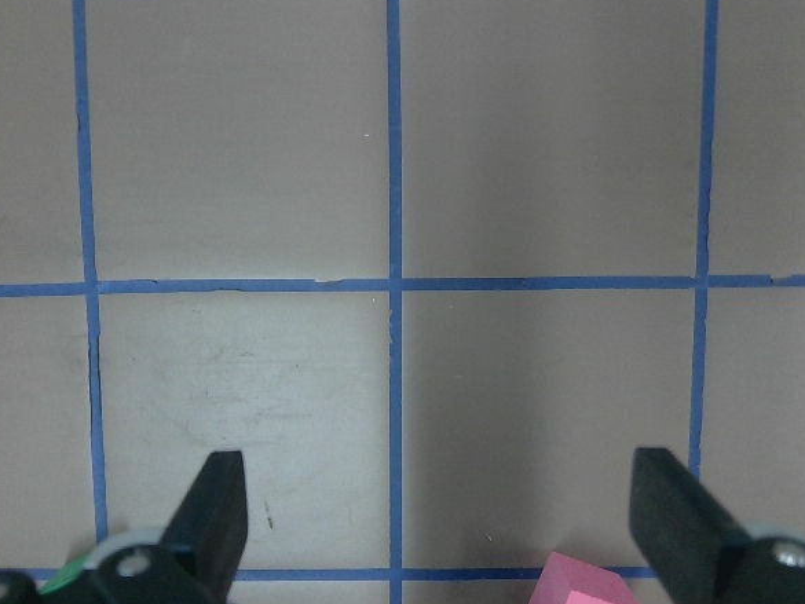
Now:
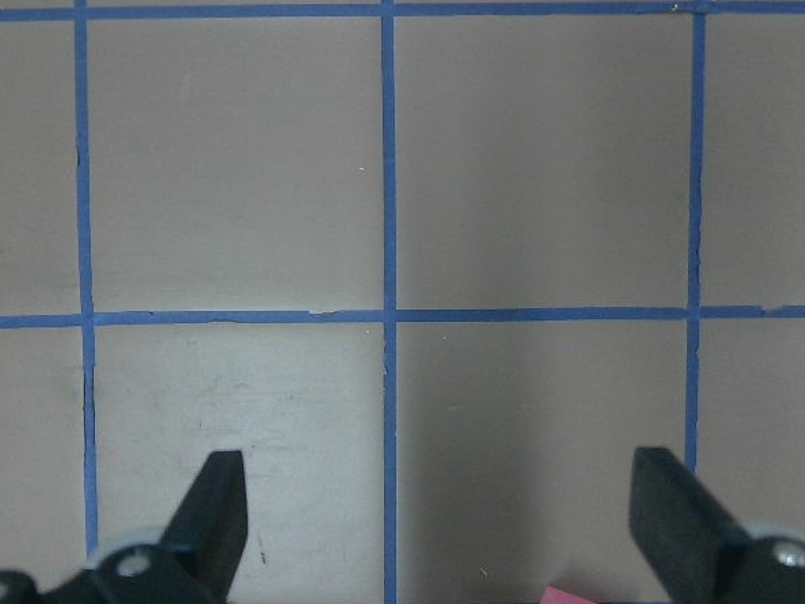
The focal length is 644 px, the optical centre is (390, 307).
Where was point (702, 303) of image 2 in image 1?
[710, 272]
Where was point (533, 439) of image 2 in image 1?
[538, 407]
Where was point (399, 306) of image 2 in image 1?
[405, 274]
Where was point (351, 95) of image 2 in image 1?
[356, 59]
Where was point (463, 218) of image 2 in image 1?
[469, 185]
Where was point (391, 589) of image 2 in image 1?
[396, 553]
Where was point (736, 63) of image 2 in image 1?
[751, 26]
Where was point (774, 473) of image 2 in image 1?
[777, 442]
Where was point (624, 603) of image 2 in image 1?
[628, 567]
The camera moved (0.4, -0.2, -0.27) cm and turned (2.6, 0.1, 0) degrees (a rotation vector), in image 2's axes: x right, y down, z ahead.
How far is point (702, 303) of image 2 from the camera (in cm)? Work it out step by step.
Match in image 1: (710, 272)
Lens distortion: small
Without the rotation = (710, 272) rotated by (-2.6, -0.1, 0) degrees = (708, 301)
Parallax in x = 708 - 702 = 6 px, too small to triangulate
Estimated depth ≈ 50.6 cm
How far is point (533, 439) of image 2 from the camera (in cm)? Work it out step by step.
Match in image 1: (538, 407)
Lens distortion: small
Without the rotation = (538, 407) rotated by (-2.6, -0.1, 0) degrees = (538, 437)
Parallax in x = 538 - 533 = 5 px, too small to triangulate
Estimated depth ≈ 51.1 cm
